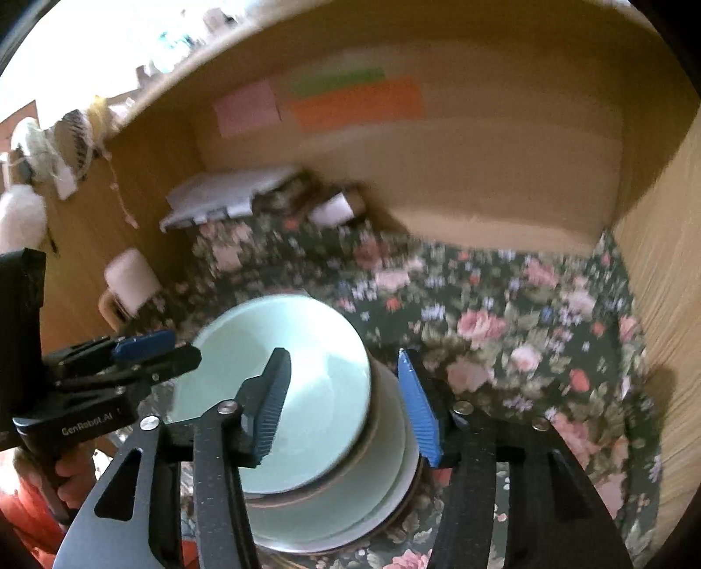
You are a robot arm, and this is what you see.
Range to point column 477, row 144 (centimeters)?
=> Approx. 30.1 centimeters.
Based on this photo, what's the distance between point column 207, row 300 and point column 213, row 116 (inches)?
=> Approx. 14.2 inches.
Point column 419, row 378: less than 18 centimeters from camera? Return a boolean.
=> True
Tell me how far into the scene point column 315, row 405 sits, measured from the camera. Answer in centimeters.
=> Approx. 18.4 centimeters.
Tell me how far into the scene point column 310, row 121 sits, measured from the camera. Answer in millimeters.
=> Approx. 369 millimeters.
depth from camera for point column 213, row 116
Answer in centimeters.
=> Approx. 40.7 centimeters.
